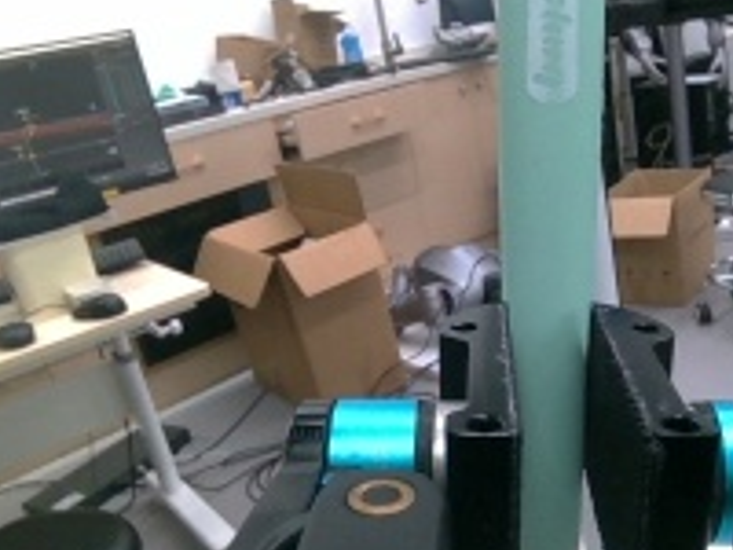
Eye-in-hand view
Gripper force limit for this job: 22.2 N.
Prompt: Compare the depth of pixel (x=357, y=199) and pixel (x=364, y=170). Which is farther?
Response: Pixel (x=364, y=170).

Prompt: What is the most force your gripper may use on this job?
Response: The gripper force limit for this job is 22.2 N.

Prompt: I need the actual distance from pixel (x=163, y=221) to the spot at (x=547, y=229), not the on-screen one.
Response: 254 cm.

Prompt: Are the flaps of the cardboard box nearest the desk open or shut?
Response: Open

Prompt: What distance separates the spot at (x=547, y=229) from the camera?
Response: 9 cm.

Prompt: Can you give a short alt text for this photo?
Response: A robot gripper with black jaws holds a pale green object in a cluttered lab with desks and cardboard boxes.

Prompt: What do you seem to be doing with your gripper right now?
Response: Gripping a pale green object

